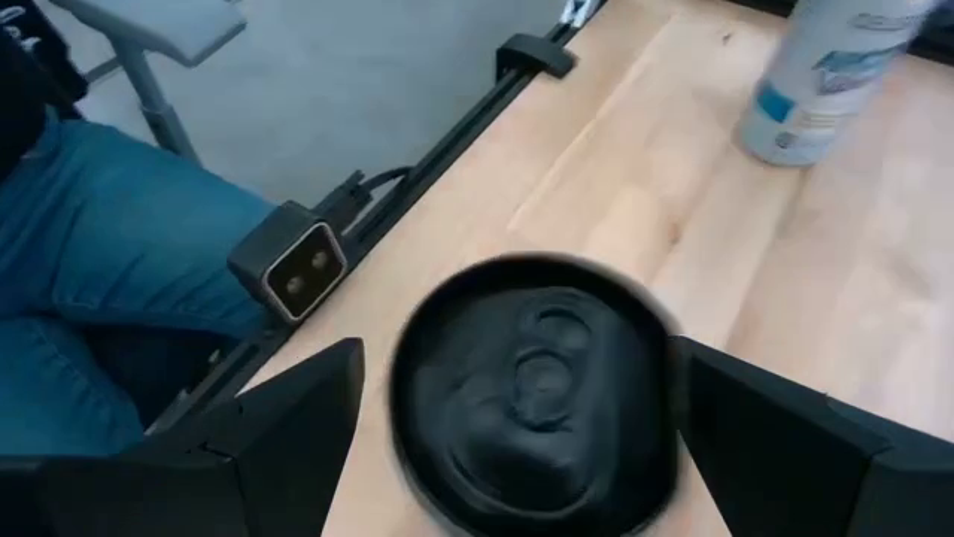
end effector lateral offset to the dark-topped can at pixel (537, 391): 0.1 inches right.
